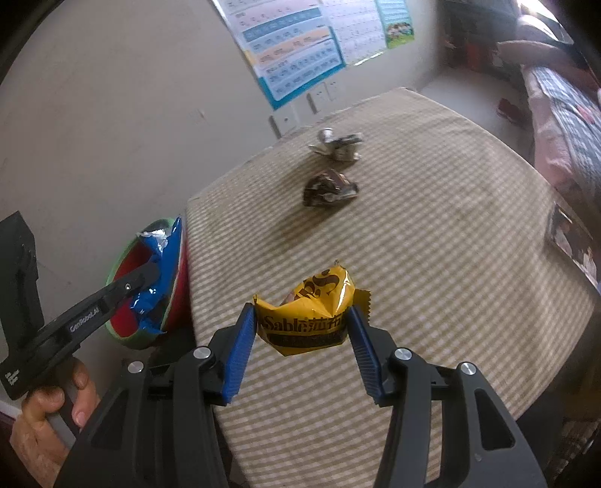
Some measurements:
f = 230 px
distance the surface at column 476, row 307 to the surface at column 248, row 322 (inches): 8.1
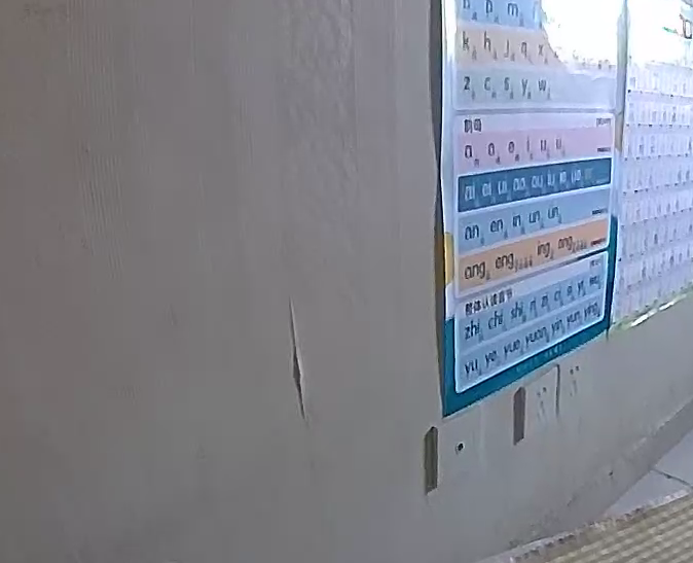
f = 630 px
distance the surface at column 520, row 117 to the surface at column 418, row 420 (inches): 15.1
